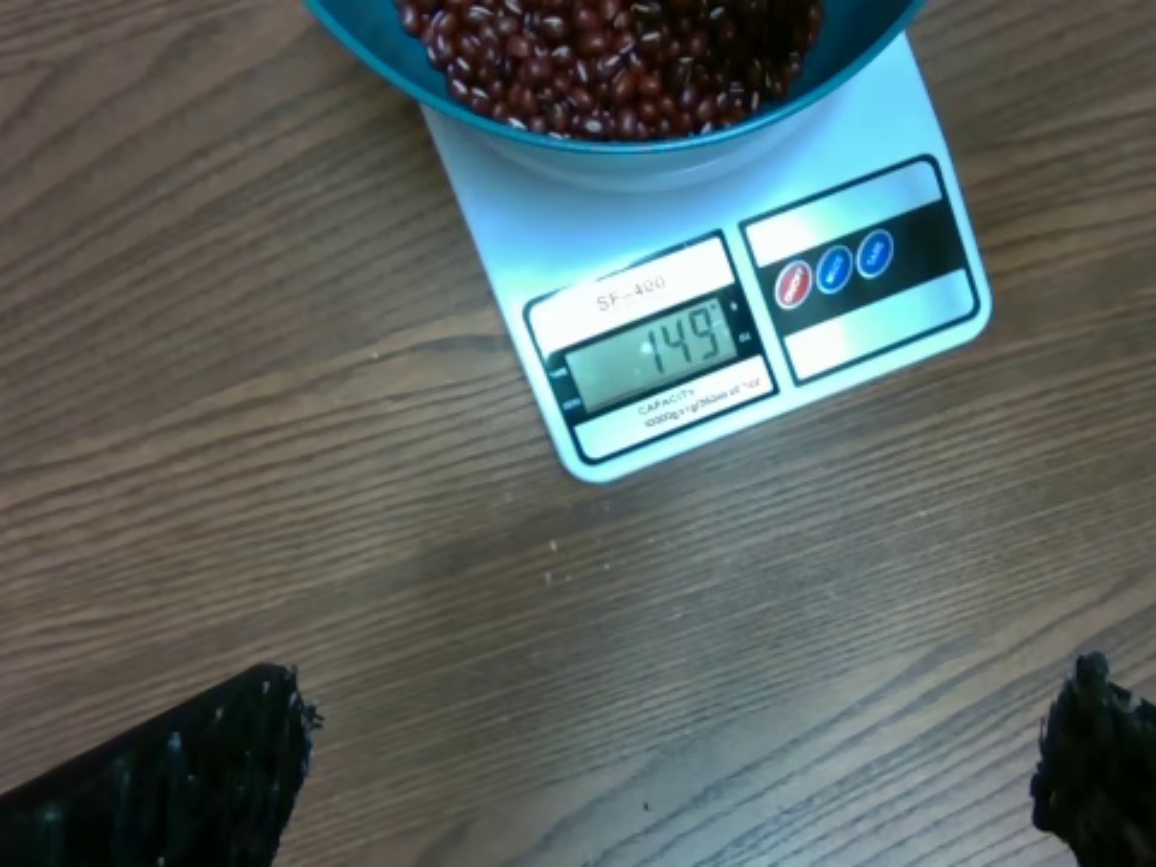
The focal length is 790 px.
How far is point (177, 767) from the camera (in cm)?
7.2
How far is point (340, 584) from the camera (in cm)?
26.4
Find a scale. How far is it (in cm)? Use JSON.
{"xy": [721, 299], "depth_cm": 25.0}
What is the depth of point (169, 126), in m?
0.26
